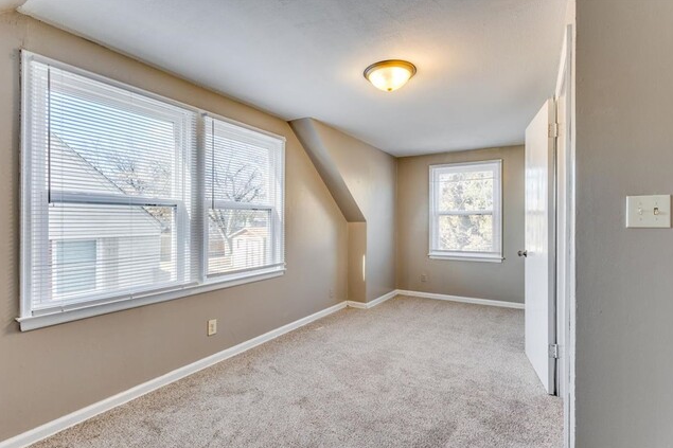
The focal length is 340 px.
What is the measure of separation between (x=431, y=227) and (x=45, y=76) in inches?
179

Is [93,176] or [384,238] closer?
[93,176]

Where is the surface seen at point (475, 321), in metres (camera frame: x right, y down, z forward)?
(1.60, 1.12, 3.95)

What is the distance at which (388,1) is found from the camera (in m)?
1.64

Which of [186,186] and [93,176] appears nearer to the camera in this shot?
[93,176]

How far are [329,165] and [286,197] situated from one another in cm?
68

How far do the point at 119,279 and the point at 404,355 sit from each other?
2.27 metres

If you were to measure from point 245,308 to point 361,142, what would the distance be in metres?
2.53

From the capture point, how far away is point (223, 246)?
2922 mm

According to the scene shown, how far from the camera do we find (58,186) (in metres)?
1.90

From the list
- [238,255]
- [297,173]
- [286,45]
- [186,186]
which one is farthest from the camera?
[297,173]

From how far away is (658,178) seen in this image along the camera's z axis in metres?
1.28

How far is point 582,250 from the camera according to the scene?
1.37 m

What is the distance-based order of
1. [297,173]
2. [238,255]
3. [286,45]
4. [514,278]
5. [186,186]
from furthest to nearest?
1. [514,278]
2. [297,173]
3. [238,255]
4. [186,186]
5. [286,45]

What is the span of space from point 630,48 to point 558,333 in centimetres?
172

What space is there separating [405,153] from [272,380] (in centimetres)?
371

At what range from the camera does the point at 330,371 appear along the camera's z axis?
8.72 ft

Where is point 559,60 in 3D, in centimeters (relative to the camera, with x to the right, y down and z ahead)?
(144, -106, 222)

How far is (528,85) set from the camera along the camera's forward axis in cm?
263

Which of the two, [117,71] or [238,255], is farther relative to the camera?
[238,255]

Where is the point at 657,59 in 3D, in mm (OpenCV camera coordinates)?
(1186, -607, 1269)

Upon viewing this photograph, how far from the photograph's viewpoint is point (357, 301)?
460cm

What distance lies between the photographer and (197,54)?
217 cm
